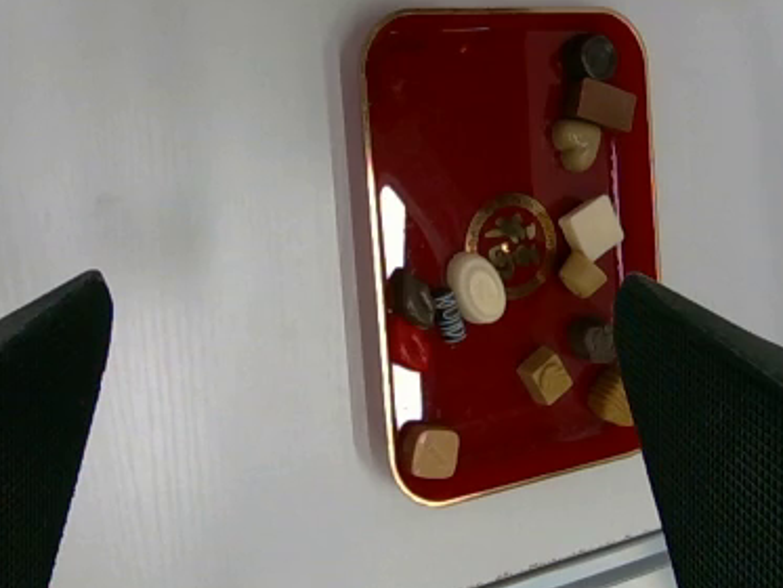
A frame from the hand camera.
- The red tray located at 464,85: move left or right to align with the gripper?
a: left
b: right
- a: left
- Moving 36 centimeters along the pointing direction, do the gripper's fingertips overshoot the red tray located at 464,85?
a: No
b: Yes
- b: Yes
